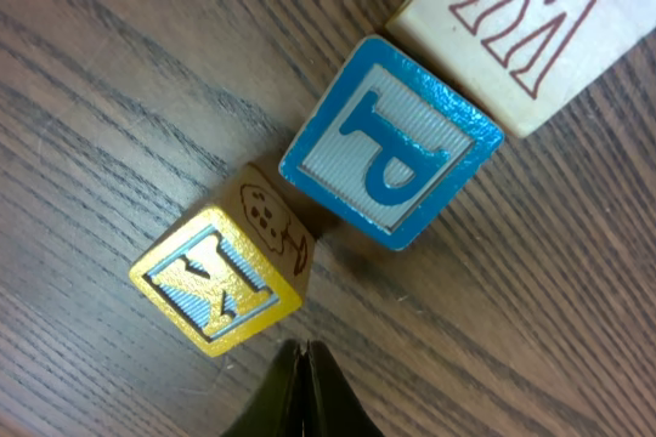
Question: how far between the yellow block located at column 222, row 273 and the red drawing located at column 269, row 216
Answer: About 18 millimeters, straight-line.

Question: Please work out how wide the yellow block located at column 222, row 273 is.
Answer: Probably around 40 millimeters.

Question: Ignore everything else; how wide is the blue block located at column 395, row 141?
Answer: Just about 30 millimeters.

